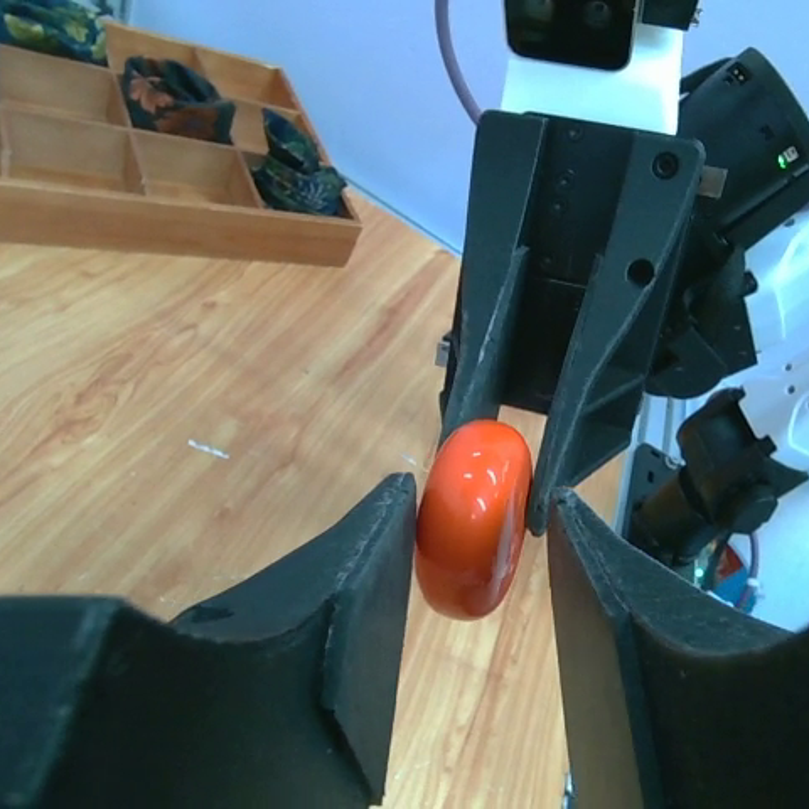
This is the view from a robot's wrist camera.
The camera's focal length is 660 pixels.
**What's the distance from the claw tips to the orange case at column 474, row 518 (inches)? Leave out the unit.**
0.3

